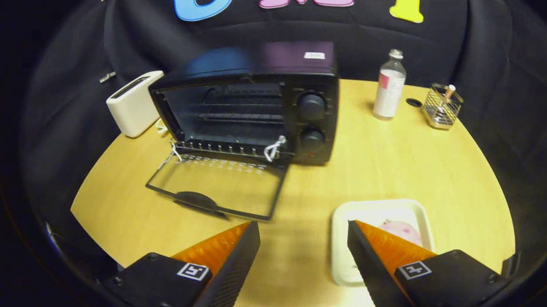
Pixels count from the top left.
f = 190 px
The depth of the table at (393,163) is 33.2 centimetres.
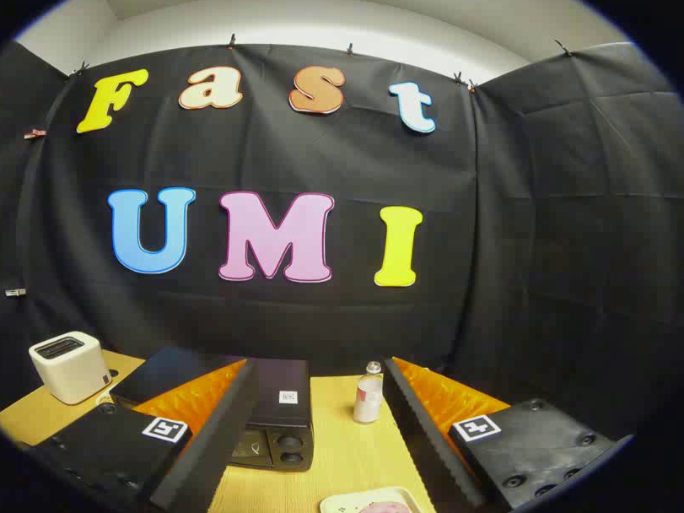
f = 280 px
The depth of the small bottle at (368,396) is 51.7 centimetres.
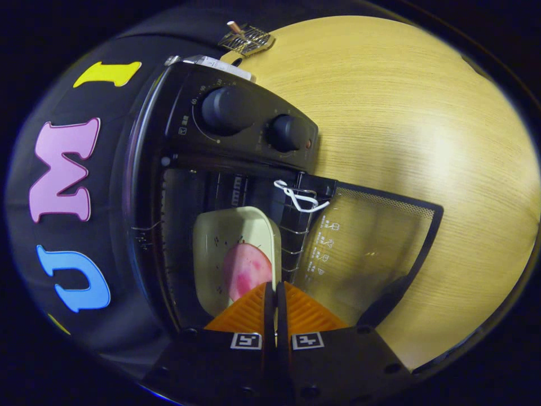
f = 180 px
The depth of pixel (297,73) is 22.9 centimetres.
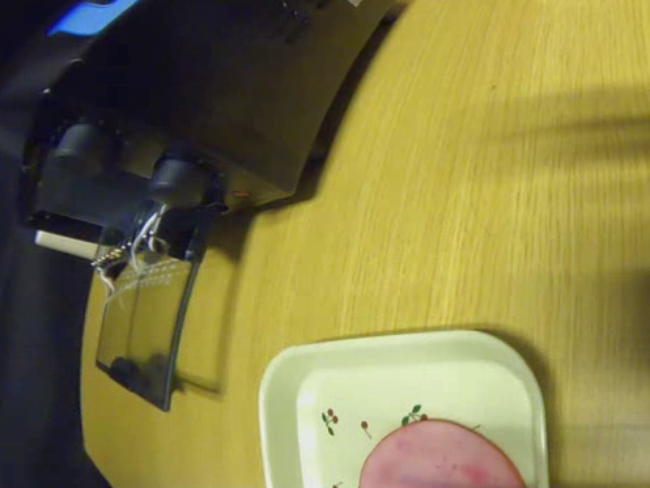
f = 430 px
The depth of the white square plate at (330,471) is 18.7 centimetres.
